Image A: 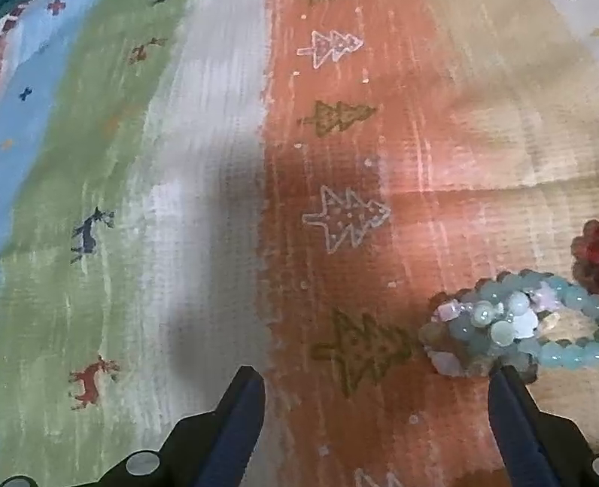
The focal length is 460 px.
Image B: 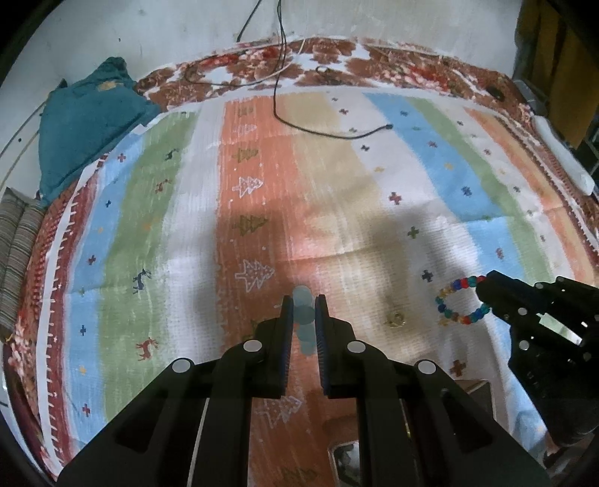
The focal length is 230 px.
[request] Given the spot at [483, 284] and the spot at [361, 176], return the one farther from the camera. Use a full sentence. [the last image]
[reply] Seen from the camera, of the spot at [483, 284] and the spot at [361, 176] the further one is the spot at [361, 176].
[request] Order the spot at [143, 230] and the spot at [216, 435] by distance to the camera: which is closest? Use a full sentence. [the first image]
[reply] Comparing the spot at [143, 230] with the spot at [216, 435], the nearer to the camera is the spot at [216, 435].
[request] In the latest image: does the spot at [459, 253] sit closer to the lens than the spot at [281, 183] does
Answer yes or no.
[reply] Yes
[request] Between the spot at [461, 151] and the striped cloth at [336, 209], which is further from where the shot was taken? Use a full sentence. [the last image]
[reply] Looking at the striped cloth at [336, 209] and the spot at [461, 151], the one further back is the spot at [461, 151].
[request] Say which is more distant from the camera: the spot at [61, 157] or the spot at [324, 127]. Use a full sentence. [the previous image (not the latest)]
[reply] Between the spot at [324, 127] and the spot at [61, 157], the one that lies farther from the camera is the spot at [61, 157].
